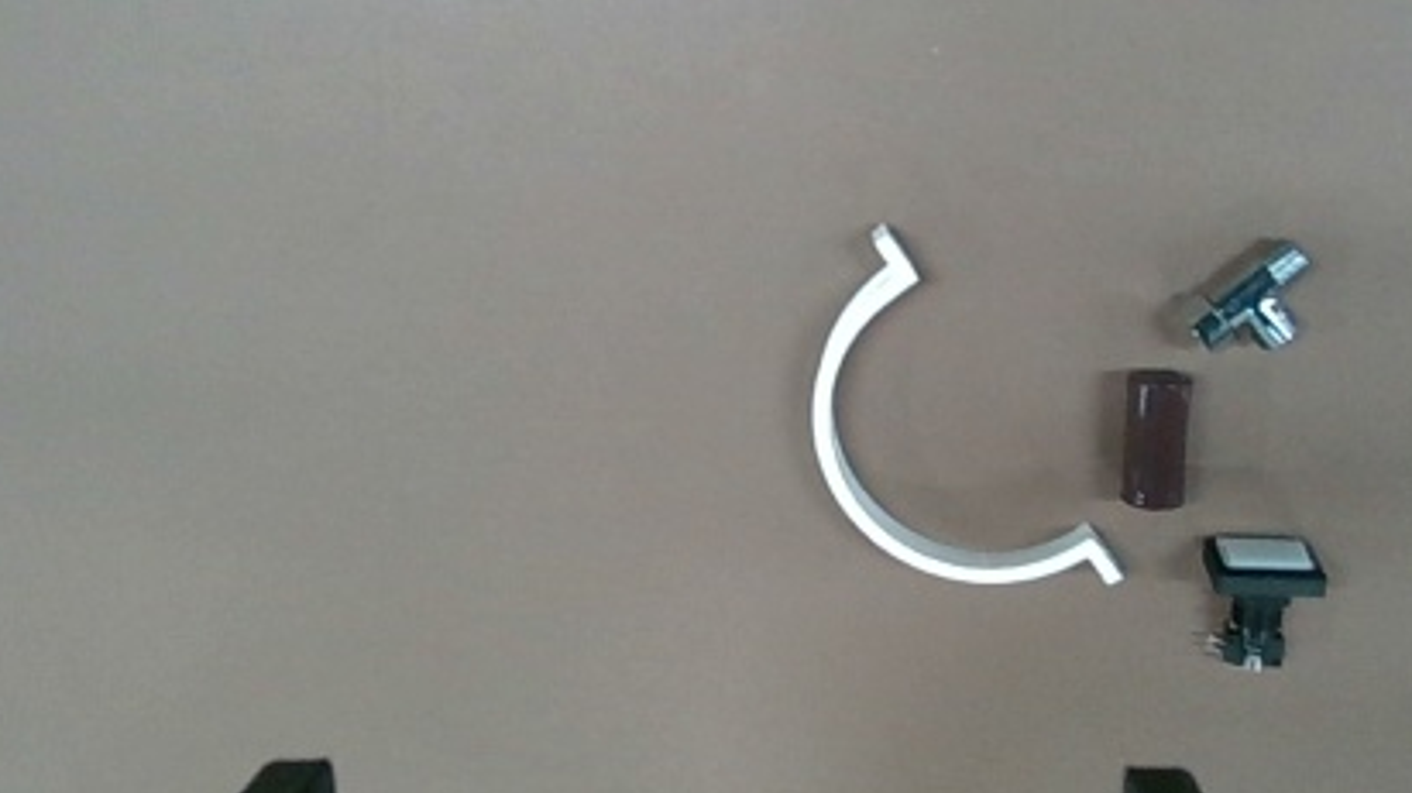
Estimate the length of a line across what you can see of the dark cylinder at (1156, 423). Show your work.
Actual size ≈ 6.4 cm
Edges: (1153, 509), (1159, 372)
Size in the image = √((1159 − 1153)² + (509 − 372)²) = 137 px
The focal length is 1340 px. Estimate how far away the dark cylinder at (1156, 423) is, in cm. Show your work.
Distance from the camera = focal length × actual size ÷ size in the image = 1340 × 6.4 ÷ 137 = 62.6 cm
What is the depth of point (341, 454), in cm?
66.3
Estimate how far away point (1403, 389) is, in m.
0.616
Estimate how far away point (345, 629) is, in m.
0.684
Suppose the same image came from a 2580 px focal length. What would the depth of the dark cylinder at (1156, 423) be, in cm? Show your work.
Distance from the camera = focal length × actual size ÷ size in the image = 2580 × 6.4 ÷ 137 = 120.5 cm
